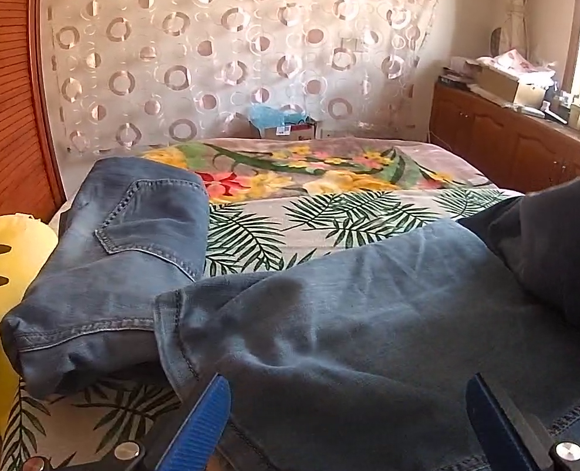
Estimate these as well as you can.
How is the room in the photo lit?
It looks like daylight, with the curtained back wall brighter than the denim in the foreground.

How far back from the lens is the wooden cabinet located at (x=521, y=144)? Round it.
5 feet

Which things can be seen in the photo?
Denim clothing, a bed with a patterned sheet, a curtain, a box, wooden cabinets, a yellow object and gripper jaws are in view.

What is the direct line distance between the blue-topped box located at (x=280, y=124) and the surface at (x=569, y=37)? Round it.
5 feet

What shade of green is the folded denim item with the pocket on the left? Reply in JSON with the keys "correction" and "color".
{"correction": "The folded denim item is not green", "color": "blue"}

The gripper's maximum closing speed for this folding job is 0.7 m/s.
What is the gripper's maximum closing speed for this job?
The maximum closing speed is 0.7 m/s.

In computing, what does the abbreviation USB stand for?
Universal Serial Bus

